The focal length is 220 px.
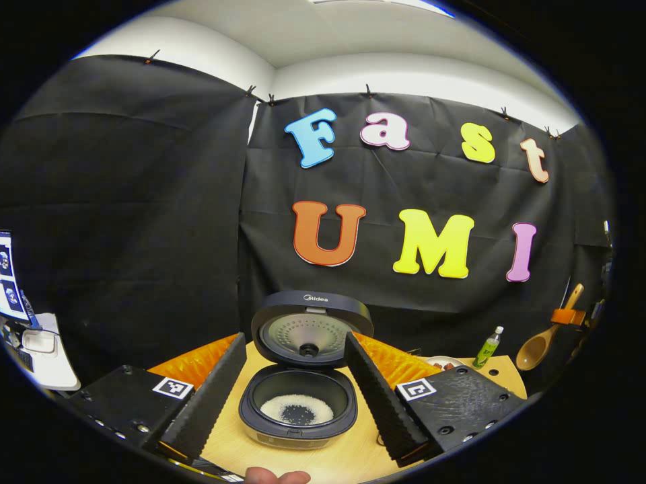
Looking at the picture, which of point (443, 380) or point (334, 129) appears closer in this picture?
point (443, 380)

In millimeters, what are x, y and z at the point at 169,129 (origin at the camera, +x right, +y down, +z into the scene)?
(-597, -520, 576)

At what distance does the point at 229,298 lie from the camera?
92.5 centimetres

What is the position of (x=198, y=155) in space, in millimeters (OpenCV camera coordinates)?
(-513, -418, 721)

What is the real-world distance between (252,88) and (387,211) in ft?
3.462

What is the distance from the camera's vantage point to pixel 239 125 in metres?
0.861

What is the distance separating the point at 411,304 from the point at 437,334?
0.218 metres

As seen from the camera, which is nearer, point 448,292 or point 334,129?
point 448,292

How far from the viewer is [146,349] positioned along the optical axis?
1.831ft

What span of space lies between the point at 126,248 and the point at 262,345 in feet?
2.093

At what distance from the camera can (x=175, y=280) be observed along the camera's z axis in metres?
0.704

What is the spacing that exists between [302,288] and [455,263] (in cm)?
66.8

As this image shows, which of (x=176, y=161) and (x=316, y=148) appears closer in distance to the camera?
(x=176, y=161)

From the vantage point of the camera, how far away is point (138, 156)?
19.80 inches

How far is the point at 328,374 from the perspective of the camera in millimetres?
394

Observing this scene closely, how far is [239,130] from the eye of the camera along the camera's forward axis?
0.867 metres

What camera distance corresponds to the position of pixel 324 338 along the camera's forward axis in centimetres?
37.0
